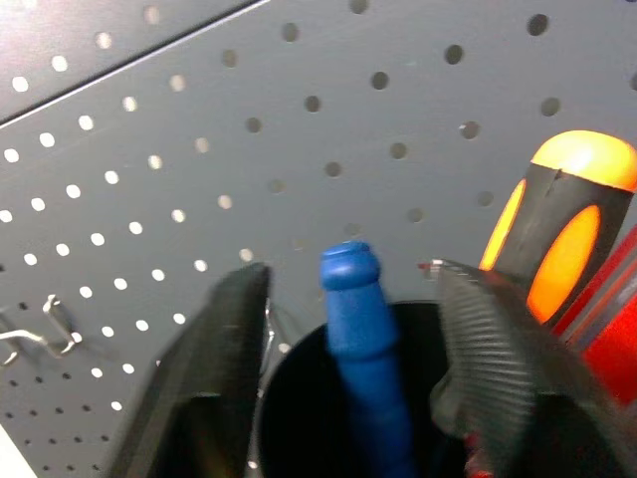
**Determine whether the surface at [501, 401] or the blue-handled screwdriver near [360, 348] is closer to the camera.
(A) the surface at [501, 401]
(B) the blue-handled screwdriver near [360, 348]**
(A) the surface at [501, 401]

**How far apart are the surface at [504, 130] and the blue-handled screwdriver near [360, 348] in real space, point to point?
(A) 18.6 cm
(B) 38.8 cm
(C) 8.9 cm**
(C) 8.9 cm

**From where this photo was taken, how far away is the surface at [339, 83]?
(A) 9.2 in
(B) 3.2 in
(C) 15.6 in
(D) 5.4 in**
(D) 5.4 in

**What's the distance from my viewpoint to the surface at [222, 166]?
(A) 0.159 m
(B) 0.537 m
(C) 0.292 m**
(A) 0.159 m

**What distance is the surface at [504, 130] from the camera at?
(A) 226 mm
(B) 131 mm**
(B) 131 mm

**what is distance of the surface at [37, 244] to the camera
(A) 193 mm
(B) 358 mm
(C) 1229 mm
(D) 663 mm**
(A) 193 mm

